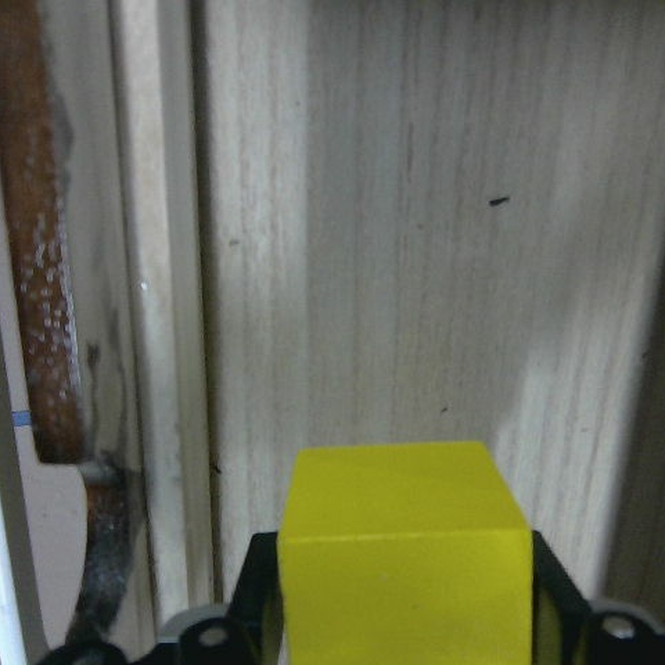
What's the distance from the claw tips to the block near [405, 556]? Around 0.038 m.
